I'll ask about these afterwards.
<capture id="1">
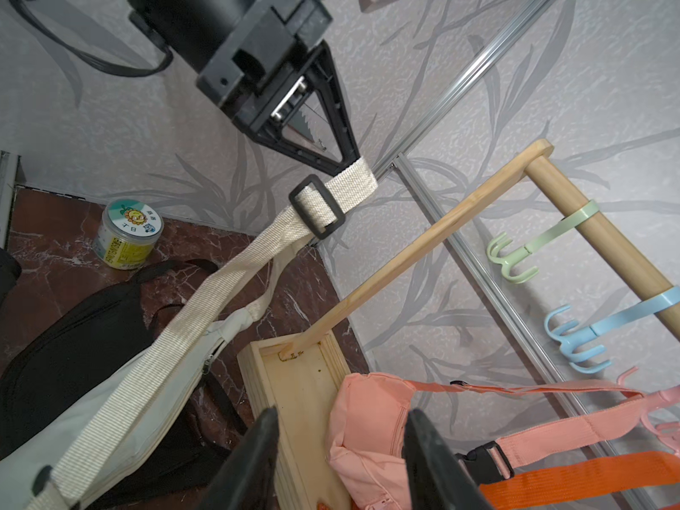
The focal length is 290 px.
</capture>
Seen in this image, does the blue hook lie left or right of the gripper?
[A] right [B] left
A

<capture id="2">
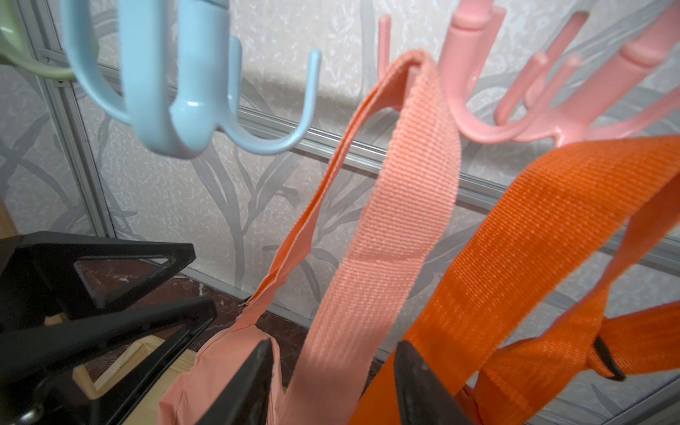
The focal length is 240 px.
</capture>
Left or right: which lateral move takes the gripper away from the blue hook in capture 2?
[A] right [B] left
A

